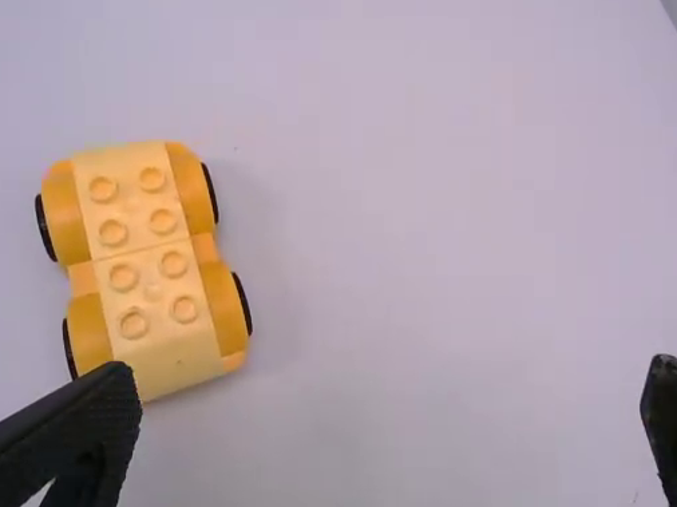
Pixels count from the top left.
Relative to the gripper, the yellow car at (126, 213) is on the left.
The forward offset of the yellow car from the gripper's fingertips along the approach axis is 88 mm.
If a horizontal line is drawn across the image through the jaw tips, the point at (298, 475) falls below it.
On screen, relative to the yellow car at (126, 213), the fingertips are lower.
